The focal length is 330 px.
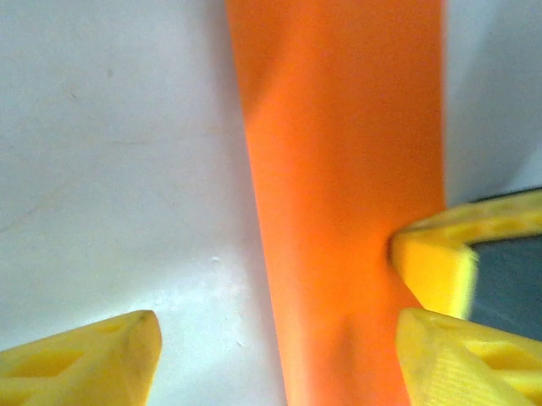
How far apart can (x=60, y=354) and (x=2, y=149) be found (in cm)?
5.5

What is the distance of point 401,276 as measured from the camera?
0.133 m

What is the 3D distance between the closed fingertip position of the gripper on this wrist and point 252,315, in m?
0.033

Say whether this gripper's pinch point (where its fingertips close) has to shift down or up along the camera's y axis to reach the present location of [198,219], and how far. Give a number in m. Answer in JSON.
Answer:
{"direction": "up", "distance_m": 0.029}

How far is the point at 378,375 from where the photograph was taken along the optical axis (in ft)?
0.510

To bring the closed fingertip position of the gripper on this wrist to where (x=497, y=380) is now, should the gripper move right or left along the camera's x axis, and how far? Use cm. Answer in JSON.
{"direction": "right", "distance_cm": 3.8}

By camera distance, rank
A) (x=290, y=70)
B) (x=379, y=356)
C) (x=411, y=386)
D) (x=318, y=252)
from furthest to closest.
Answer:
(x=379, y=356), (x=318, y=252), (x=290, y=70), (x=411, y=386)

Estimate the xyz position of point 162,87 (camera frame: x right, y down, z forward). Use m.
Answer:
(-0.032, -0.033, 0.096)

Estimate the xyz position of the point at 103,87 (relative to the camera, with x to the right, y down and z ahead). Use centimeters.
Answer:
(-4.6, -3.2, 9.1)

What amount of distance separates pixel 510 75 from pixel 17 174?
0.183 metres

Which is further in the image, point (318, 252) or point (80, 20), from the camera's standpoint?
point (318, 252)

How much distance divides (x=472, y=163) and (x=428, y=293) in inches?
2.52

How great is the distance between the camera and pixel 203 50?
0.319 ft

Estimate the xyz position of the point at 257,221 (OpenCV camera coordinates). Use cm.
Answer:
(-0.5, 0.6, 11.6)

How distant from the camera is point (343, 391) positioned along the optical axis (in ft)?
0.493

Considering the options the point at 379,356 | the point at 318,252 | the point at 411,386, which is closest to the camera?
the point at 411,386

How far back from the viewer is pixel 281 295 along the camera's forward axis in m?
0.126

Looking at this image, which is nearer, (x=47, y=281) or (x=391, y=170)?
(x=47, y=281)

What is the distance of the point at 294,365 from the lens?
0.448 feet

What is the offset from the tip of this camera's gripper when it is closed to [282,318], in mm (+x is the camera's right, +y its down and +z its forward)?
(3, 10, 36)

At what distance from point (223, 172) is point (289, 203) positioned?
26 mm

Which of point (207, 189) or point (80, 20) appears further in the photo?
point (207, 189)

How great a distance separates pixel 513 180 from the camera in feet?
0.510

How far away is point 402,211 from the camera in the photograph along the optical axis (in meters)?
0.137

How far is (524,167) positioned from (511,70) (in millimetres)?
46

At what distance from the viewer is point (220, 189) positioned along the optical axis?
0.358 ft

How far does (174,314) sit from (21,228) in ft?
0.174
